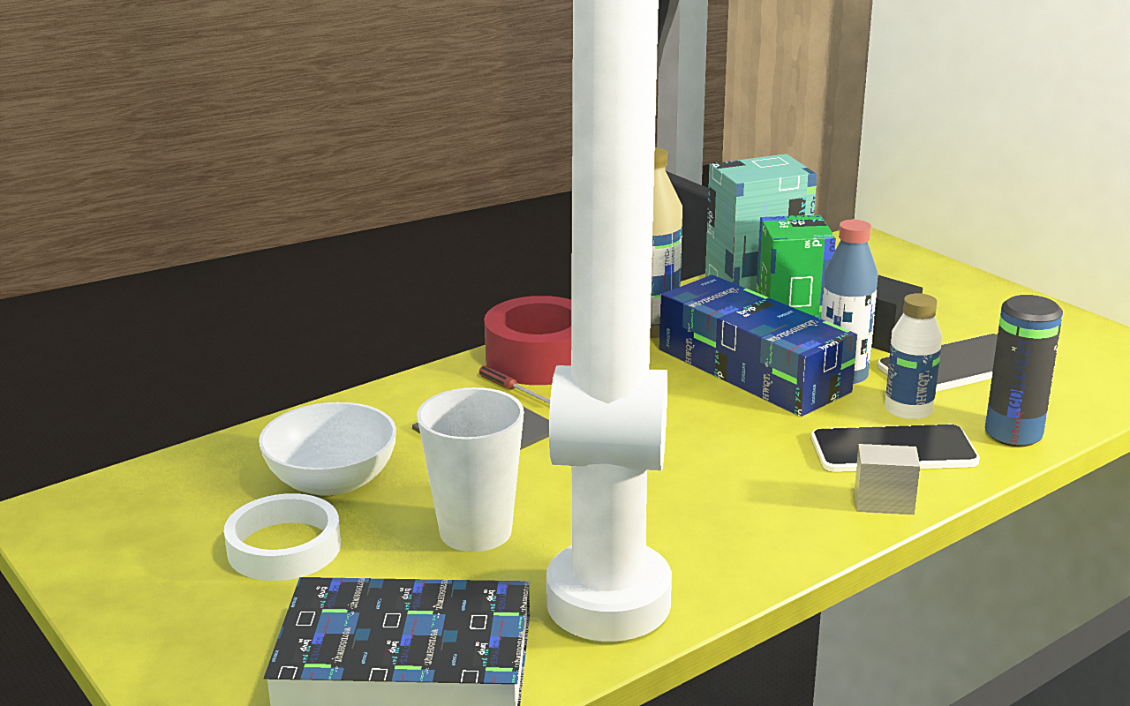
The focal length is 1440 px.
Operator: How far would I have to move to get from the box at (794, 260) to the bottle at (914, 359) in a straight line (m)?
Robot: 0.18
Operator: How far does the camera sit from the bowl at (328, 446) (m)?
Robot: 1.33
Operator: Estimate the distance between the camera and the screwdriver at (506, 381). In m, please.
Robot: 1.44
Operator: Checking: how far is the bottle at (914, 359) from my camera right now (m)?
Robot: 1.36
